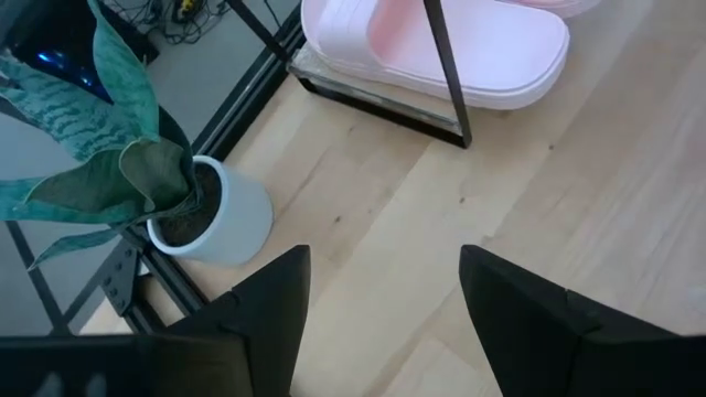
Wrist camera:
Relative to the camera, the surface at x=141, y=178 sits at a depth of 217 mm.
The z-distance from the camera to the pink slide at x=463, y=39 is 279 mm.
The camera sees the shelf at x=444, y=55 at a depth of 209 mm.
